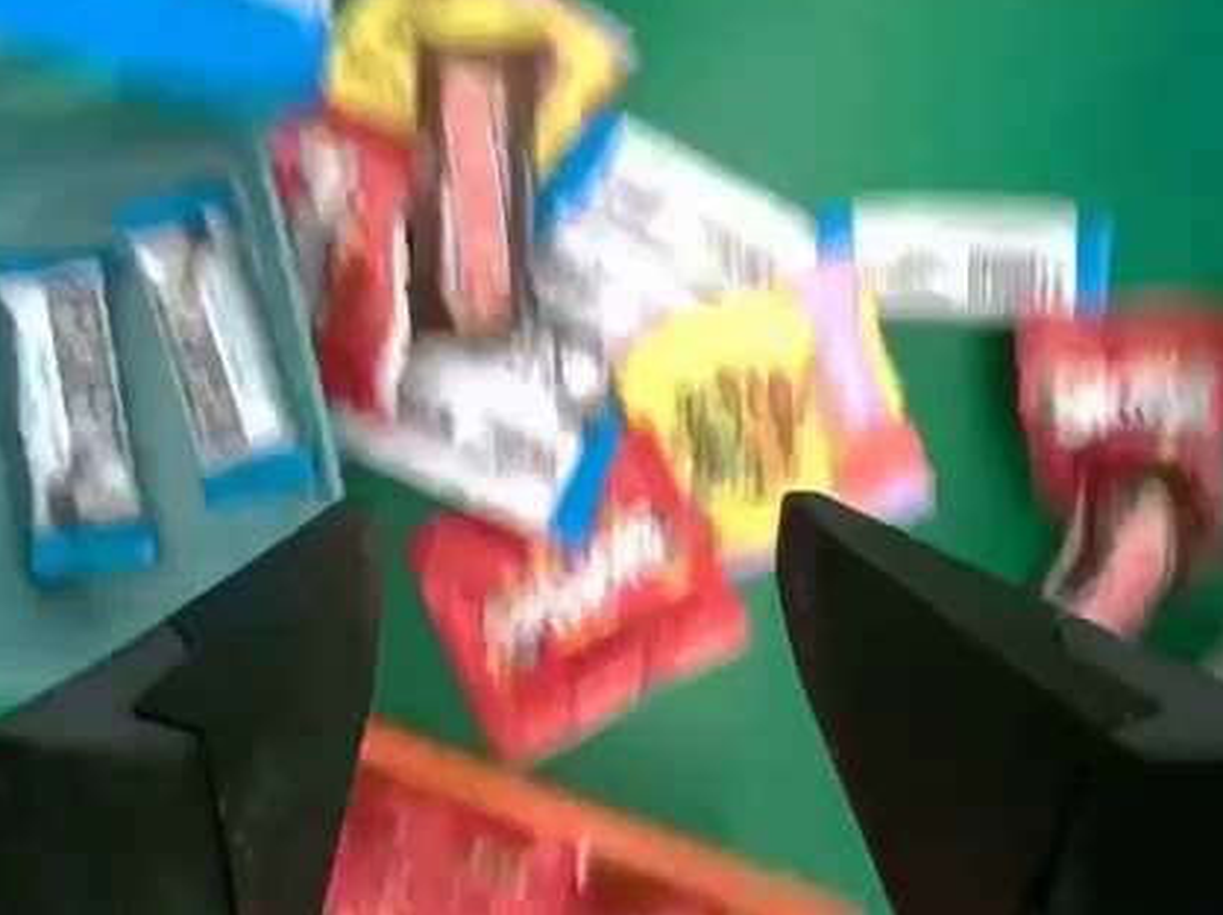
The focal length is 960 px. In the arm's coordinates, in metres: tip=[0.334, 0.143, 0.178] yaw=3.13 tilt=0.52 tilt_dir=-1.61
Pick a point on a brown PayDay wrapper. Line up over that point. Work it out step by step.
Brown PayDay wrapper: pixel (476, 77)
Spot straight below the gripper: (508, 550)
Offset right in the picture ≈ -0.011 m
Offset up in the picture ≈ 0.134 m
Picture right, in the arm's axes = (cos(yaw), sin(yaw)) = (cos(3.13), sin(3.13)) = (-1.000, 0.012)
Picture up, in the arm's axes = (-sin(yaw), cos(yaw)) = (-0.012, -1.000)
Move = offset right × picture right + offset up × picture up = -0.011 × (-1.000, 0.012) + 0.134 × (-0.012, -1.000) = (0.009, -0.134) m
Goal = tip + move = (0.334, 0.143) + (0.009, -0.134) = (0.343, 0.009) m
Length of the move = √(0.009² + (-0.134)²) = 0.134 m
Lined up to begin with (within 0.02 m)? 0.134 ≥ 0.02, so no
